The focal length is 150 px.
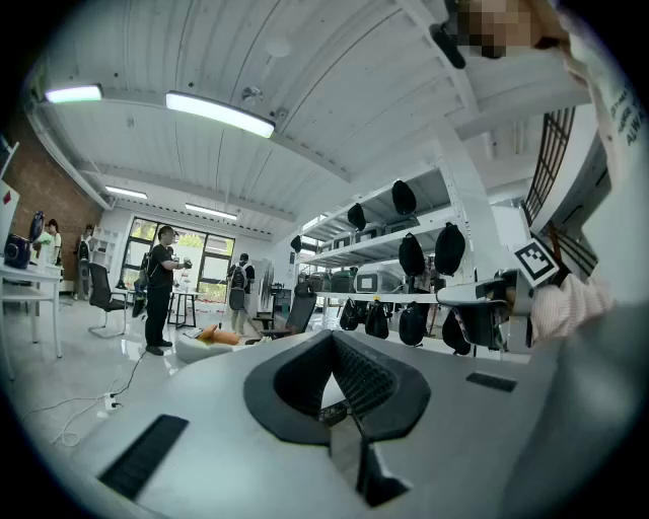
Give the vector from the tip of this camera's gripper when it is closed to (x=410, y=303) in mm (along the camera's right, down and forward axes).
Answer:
(472, 209, 695)

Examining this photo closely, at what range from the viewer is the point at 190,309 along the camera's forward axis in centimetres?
285.3

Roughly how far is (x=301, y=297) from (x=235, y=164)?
2311 mm

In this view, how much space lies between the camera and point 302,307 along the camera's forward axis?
1.494 metres

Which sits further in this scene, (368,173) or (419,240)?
(368,173)

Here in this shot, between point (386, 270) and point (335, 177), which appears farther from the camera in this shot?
point (335, 177)

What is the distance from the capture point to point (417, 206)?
1317 mm

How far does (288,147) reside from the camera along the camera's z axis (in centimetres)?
161.4

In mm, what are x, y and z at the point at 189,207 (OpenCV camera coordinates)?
(-2873, -1066, 2464)

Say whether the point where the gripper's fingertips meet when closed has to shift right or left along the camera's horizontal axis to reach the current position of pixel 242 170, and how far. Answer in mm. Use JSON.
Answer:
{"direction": "left", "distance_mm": 1424}

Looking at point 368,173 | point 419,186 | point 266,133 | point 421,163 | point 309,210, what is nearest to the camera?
point 419,186

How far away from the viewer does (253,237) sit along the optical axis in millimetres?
4719

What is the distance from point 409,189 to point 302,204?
2.702 meters

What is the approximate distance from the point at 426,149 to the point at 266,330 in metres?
2.585

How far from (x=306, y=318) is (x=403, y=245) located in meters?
1.009

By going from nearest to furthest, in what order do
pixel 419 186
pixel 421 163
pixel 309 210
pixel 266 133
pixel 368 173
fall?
pixel 419 186 < pixel 266 133 < pixel 421 163 < pixel 368 173 < pixel 309 210

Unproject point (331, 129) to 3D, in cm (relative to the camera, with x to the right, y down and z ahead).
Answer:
(4.6, -155.8, 152.2)

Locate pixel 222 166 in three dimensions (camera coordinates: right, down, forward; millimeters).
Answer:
(-1735, -1525, 2028)

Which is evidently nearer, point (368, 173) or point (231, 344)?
point (231, 344)

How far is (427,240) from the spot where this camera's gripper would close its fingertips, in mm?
1194

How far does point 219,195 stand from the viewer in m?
2.660

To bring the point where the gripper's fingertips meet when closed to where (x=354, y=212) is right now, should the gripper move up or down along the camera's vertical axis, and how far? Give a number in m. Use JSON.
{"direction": "up", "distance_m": 0.440}

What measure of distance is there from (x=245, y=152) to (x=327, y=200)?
5.342 feet

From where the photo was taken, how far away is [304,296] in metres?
1.562

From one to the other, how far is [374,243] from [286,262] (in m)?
4.622

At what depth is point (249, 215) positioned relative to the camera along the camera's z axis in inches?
149.72

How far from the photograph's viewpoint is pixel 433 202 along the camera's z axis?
1217 mm
